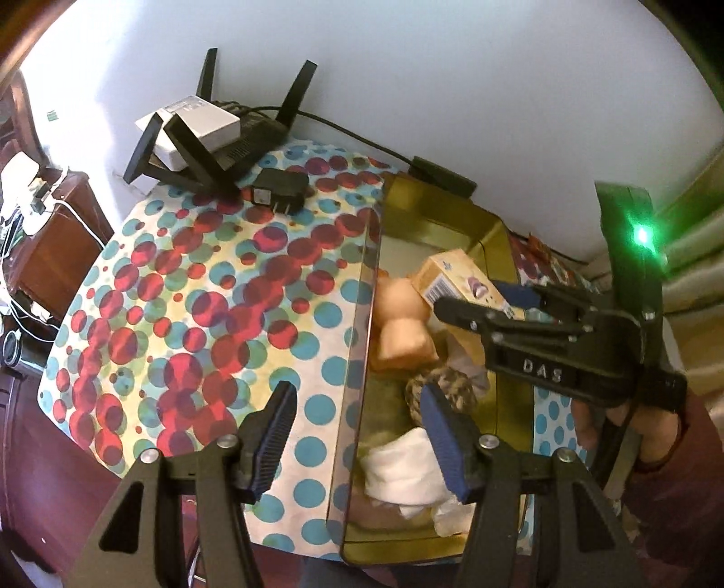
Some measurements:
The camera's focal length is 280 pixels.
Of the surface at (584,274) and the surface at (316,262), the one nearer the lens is the surface at (316,262).
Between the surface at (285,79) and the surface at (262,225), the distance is 21.0 cm.
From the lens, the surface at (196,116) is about 19.4 cm away.
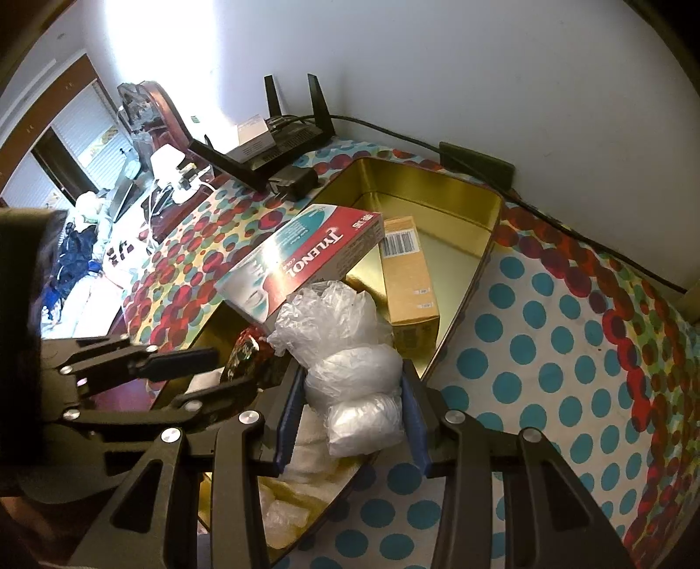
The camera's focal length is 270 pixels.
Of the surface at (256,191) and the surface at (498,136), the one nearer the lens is the surface at (498,136).
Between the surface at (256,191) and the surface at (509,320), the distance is 33.8 cm.
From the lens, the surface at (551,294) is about 18.5 cm away.
